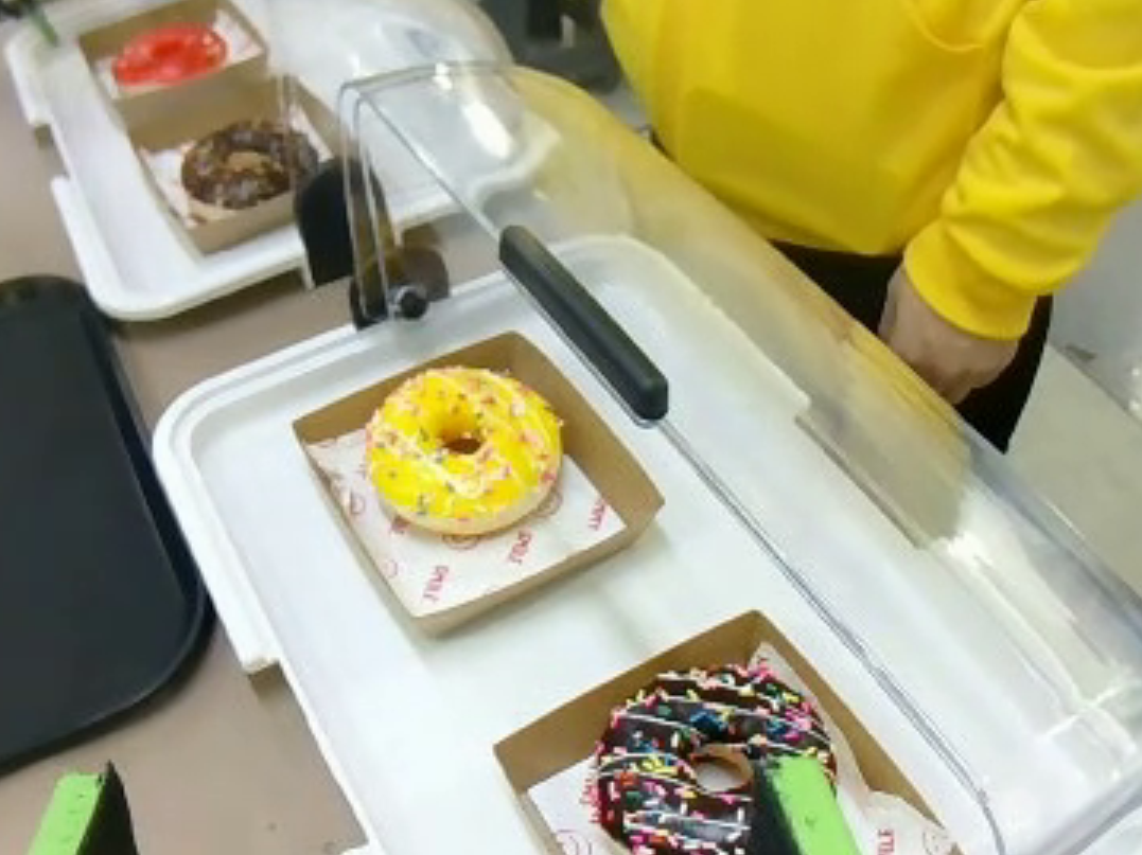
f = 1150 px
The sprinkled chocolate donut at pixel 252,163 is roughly 85 mm across.
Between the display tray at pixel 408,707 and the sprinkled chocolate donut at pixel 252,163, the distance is 409 mm.
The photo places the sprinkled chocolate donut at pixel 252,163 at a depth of 739 mm.
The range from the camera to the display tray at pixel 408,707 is 485 mm.
